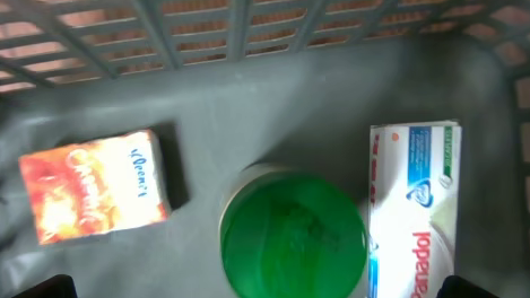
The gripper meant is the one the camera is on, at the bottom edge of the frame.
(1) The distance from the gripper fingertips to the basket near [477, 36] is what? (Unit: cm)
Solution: approx 23.9 cm
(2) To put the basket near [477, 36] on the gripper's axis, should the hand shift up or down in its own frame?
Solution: up
